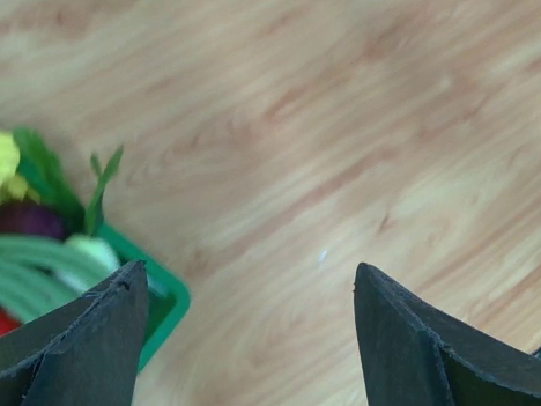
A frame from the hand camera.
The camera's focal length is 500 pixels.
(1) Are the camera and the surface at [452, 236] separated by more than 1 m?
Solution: No
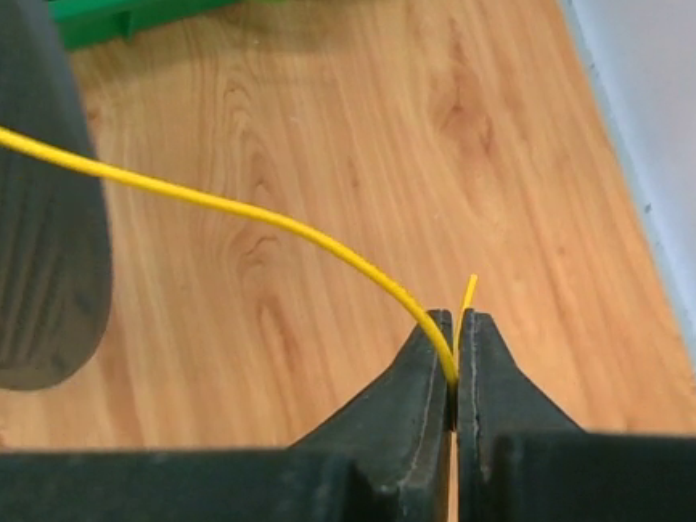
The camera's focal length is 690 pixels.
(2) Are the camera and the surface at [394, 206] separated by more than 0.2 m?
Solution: Yes
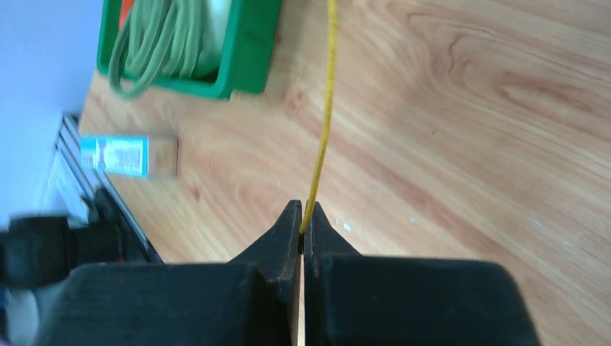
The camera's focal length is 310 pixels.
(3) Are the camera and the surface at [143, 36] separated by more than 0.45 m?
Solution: No
